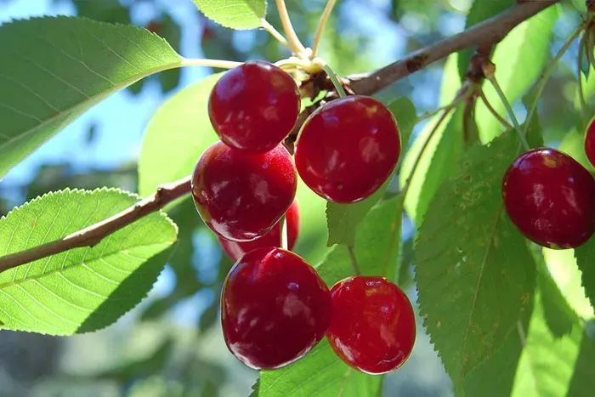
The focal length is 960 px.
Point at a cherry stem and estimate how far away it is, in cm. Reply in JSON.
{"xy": [549, 73], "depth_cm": 21.8}
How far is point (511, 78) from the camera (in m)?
0.29
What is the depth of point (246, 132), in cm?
16.9
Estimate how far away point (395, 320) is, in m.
0.18
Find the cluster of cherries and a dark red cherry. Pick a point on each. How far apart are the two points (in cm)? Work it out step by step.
Cluster of cherries: at (268, 194), depth ≈ 17.5 cm
Dark red cherry: at (274, 309), depth ≈ 16.7 cm
Difference in the image plane ≈ 2.0 cm
Depth difference = 17.5 - 16.7 = 0.8 cm
Total distance = sqrt(difference in the image plane^2 + depth difference^2) = sqrt(2.0^2 + 0.8^2) = 2.2 cm
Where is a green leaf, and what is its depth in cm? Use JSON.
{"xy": [473, 263], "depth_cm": 19.6}
